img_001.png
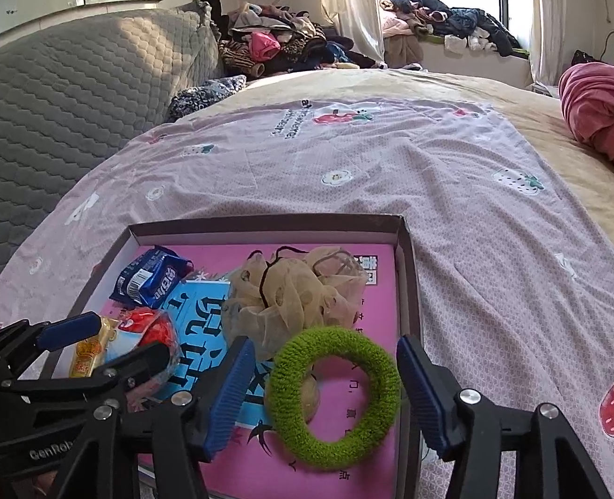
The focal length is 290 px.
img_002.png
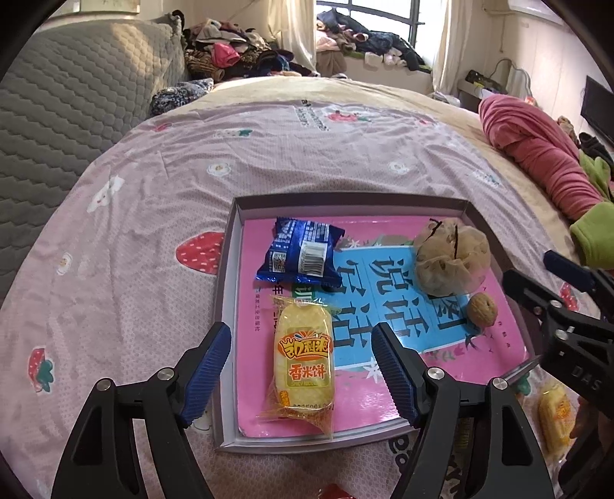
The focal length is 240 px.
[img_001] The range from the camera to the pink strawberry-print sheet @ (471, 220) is 24.8 centimetres.
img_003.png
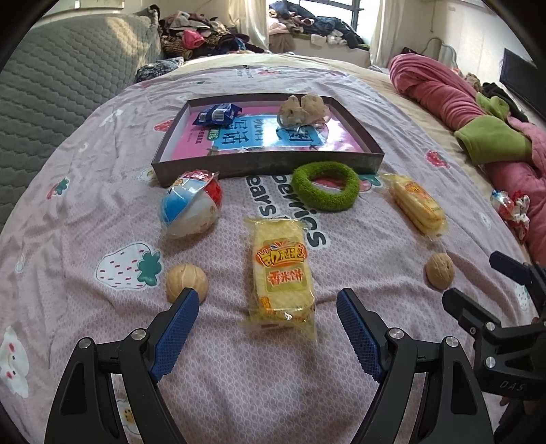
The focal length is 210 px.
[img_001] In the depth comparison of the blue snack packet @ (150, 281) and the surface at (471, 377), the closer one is the surface at (471, 377).
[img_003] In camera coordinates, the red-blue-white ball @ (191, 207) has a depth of 15.6 centimetres.
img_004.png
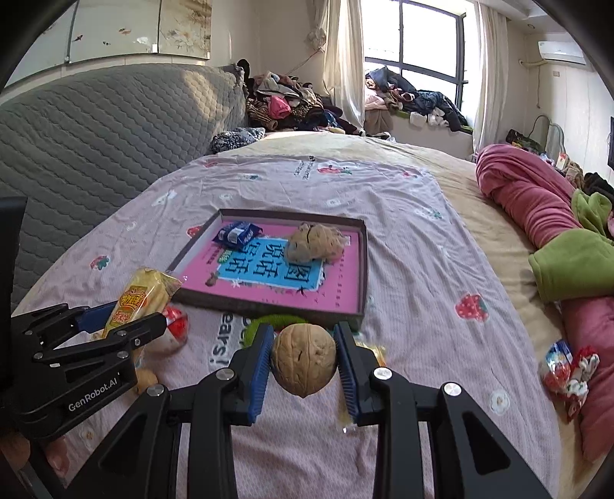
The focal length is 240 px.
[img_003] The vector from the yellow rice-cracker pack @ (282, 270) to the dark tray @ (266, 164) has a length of 14.4 centimetres.
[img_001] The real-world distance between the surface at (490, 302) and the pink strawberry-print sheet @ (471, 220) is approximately 9.9 centimetres.
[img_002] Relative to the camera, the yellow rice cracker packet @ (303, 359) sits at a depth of 14.2 centimetres.
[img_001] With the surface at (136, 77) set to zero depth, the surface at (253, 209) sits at -46.9 centimetres.
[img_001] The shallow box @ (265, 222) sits 26.0 centimetres from the camera.
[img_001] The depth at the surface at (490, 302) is 18.2 centimetres.
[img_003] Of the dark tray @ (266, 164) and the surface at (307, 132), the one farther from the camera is the surface at (307, 132).
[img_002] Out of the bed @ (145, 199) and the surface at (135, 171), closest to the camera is the bed @ (145, 199).
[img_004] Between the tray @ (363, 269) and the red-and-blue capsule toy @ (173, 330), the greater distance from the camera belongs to the tray.
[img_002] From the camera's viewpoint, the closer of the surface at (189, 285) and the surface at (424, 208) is the surface at (189, 285).
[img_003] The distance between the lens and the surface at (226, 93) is 39.7 centimetres.
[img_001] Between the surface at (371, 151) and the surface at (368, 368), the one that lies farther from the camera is the surface at (371, 151).
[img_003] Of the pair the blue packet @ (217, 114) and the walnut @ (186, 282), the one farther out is the blue packet.
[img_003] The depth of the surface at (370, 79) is 76.5 centimetres.
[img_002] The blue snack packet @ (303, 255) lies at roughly 19.4 centimetres from the camera.
